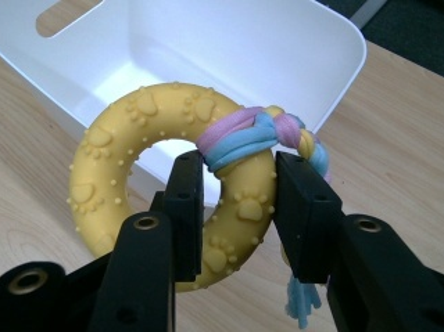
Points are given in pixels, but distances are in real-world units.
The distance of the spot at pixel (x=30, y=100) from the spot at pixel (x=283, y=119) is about 14.5 inches.
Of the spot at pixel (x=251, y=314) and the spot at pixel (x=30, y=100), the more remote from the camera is the spot at pixel (x=30, y=100).
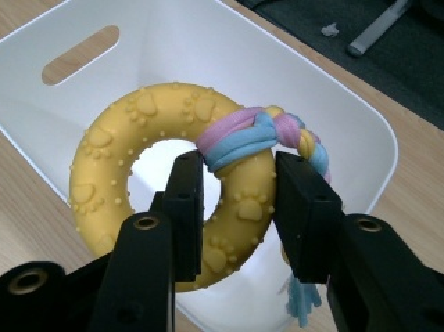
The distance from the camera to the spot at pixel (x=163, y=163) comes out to 13.1 inches.
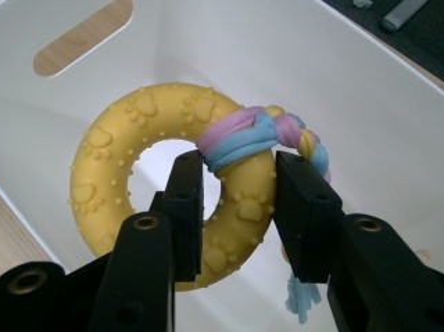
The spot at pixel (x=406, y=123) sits 7.1 inches from the camera.
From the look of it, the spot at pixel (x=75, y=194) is 3.7 inches from the camera.
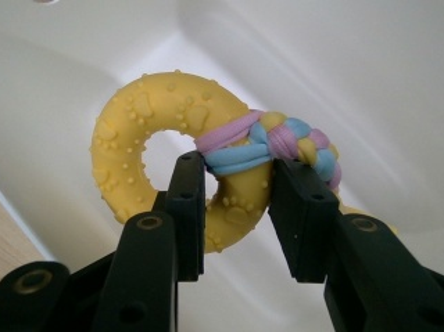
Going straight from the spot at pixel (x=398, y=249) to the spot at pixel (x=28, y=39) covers 7.6 inches.
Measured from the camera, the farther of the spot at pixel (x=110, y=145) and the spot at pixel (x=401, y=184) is the spot at pixel (x=401, y=184).
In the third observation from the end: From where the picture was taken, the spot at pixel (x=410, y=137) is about 15.1 inches away.
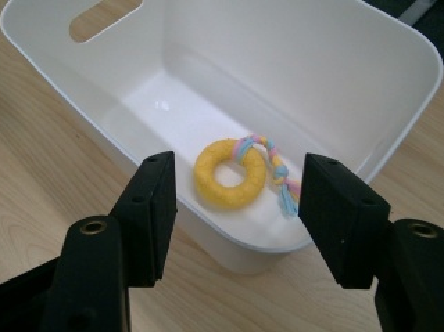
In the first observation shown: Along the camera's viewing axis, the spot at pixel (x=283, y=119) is 3.8 inches out.
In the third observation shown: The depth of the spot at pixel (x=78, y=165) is 3.8 inches.
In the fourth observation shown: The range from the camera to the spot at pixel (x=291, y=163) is 3.7 inches.
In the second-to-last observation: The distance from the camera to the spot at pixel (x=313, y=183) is 3.2 inches.
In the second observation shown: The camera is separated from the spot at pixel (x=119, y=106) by 4.0 inches.
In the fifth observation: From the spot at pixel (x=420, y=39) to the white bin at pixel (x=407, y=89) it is 1.3 inches.
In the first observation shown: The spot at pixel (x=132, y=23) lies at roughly 13.7 inches from the camera.
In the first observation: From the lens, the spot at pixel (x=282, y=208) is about 3.6 inches away.
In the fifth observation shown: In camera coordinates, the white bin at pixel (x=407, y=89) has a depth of 8.2 inches.
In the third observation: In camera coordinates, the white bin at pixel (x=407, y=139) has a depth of 7.3 inches.
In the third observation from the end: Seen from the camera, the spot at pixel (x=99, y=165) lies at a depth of 3.8 inches.
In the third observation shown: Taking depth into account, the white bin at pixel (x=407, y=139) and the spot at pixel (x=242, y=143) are 5.6 inches apart.
